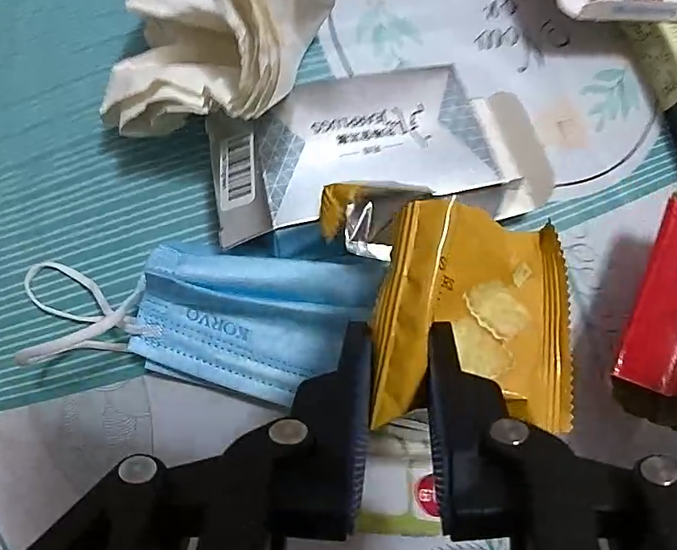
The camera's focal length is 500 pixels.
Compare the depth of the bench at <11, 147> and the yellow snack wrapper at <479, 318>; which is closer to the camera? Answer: The yellow snack wrapper.
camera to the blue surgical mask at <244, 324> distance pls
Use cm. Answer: Approx. 16.7 centimetres.
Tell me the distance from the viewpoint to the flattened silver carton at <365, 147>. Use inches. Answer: Approx. 6.7 inches.
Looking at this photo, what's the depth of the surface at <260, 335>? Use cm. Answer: Approx. 16.7 centimetres.
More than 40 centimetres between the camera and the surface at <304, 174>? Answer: No.
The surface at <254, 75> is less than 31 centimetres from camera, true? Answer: Yes.
